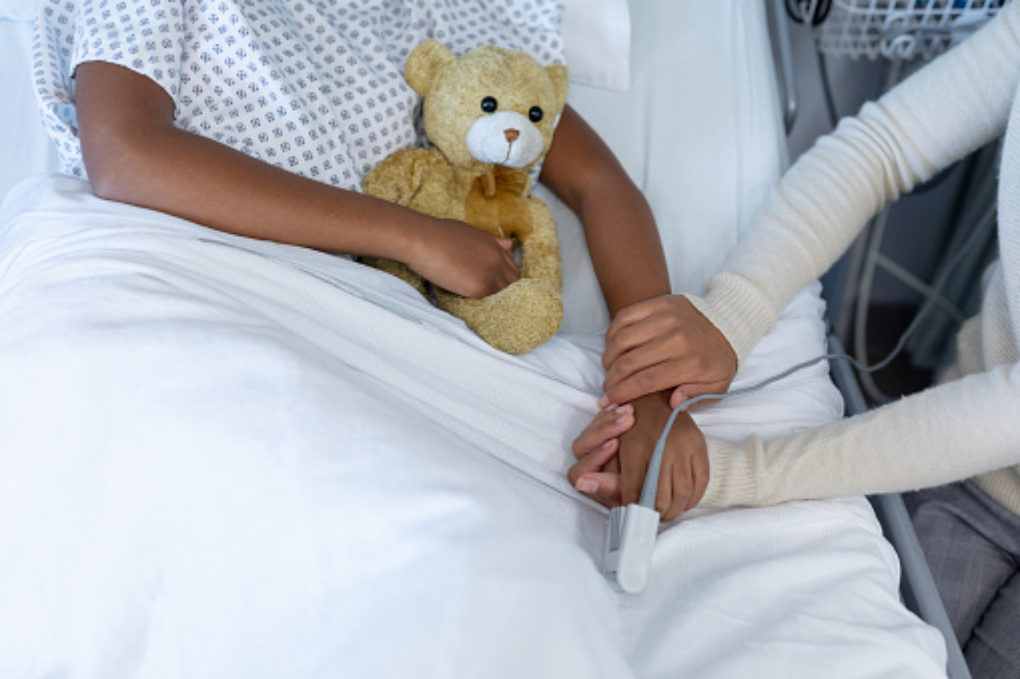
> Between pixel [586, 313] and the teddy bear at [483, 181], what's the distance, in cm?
14.7 cm
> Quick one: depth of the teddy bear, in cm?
110.6 cm
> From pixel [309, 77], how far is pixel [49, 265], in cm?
26.9 cm
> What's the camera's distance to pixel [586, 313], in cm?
115.9 cm
